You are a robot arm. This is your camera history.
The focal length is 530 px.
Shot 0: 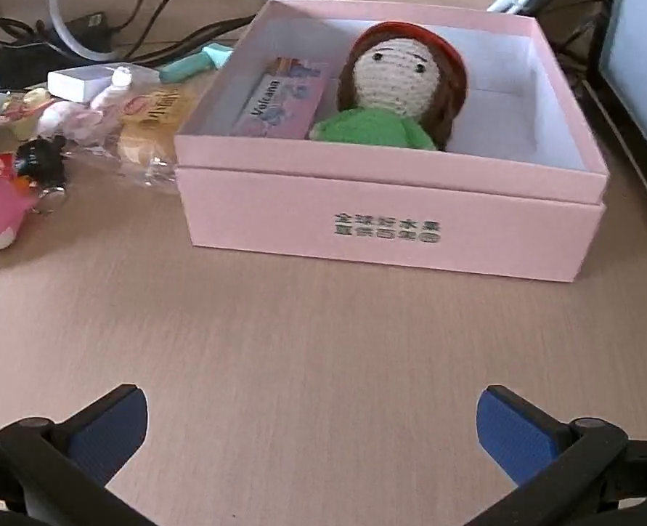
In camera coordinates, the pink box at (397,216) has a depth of 25 centimeters.
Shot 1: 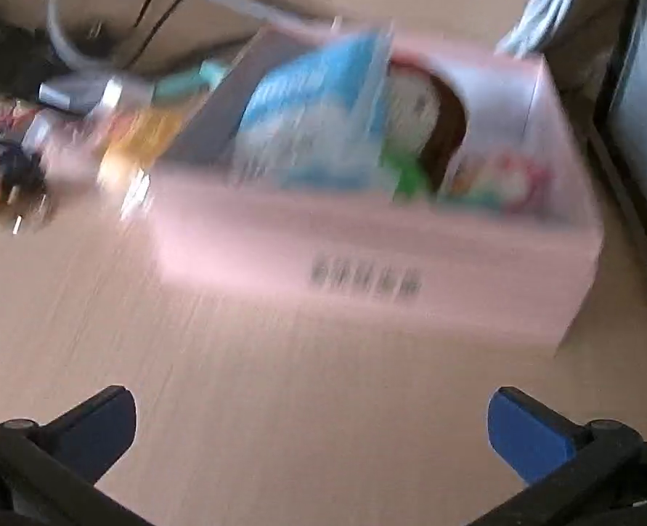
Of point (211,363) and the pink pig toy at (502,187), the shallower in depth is point (211,363).
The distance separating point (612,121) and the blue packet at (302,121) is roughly 25 centimeters.
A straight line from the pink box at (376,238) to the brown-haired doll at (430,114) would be 11 centimeters long.
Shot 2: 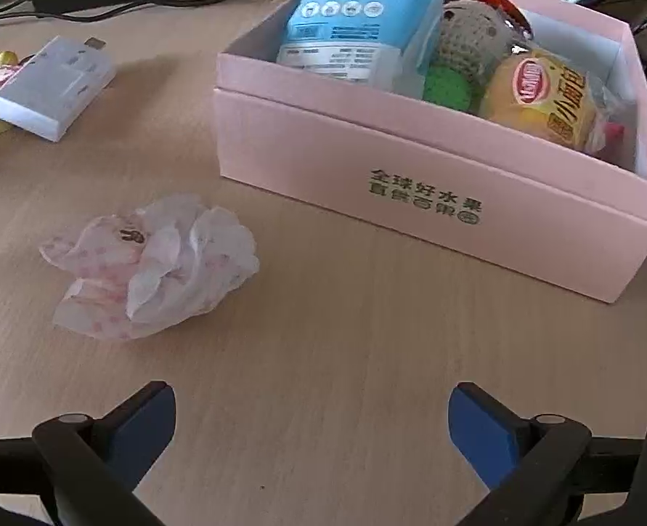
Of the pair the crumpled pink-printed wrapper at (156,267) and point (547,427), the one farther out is the crumpled pink-printed wrapper at (156,267).
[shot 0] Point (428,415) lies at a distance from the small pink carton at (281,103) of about 21 centimeters.
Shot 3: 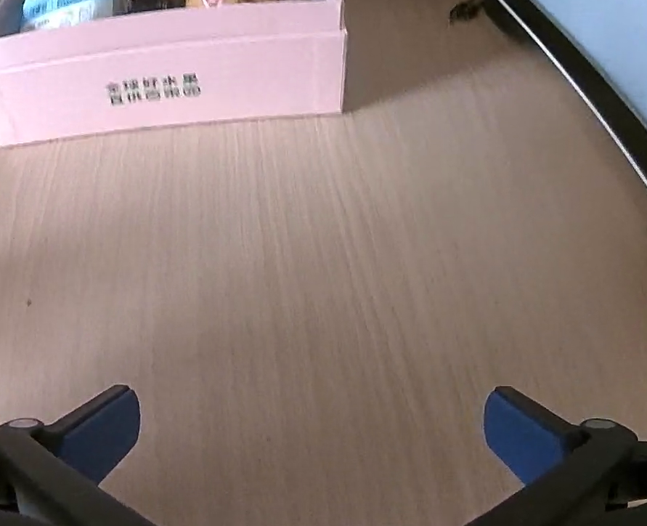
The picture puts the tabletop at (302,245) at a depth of 22 centimeters.
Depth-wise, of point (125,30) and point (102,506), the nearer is point (102,506).
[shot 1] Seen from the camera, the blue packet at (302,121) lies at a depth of 24 centimeters.
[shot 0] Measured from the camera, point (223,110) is 30 centimeters away.
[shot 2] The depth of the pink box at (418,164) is 22 centimeters.
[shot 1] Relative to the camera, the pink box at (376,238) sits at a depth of 22 centimeters.
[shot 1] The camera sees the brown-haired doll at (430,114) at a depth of 29 centimeters.
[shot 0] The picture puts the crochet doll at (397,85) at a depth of 30 centimeters.
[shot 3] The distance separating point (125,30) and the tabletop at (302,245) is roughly 12 centimeters.
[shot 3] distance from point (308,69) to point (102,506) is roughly 22 centimeters
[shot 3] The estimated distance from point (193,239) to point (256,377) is 7 centimeters.
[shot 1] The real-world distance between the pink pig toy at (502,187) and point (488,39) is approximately 20 centimeters.
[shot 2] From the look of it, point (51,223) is 24 centimeters from the camera.
